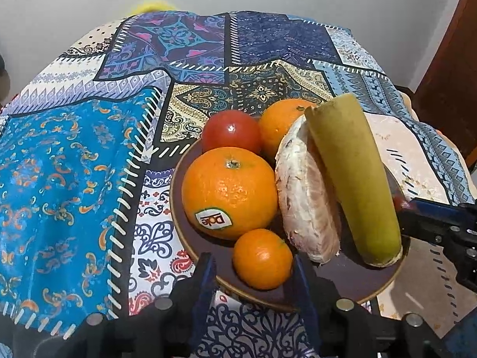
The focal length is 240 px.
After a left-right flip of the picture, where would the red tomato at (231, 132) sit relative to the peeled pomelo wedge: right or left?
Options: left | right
right
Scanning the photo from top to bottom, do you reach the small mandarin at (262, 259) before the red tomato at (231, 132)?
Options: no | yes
no
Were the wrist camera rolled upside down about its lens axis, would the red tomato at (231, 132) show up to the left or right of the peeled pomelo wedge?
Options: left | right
right
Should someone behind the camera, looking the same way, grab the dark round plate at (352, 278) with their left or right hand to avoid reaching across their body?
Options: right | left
right
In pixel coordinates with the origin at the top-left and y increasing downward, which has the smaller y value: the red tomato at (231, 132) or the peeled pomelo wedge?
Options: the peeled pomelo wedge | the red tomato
the red tomato
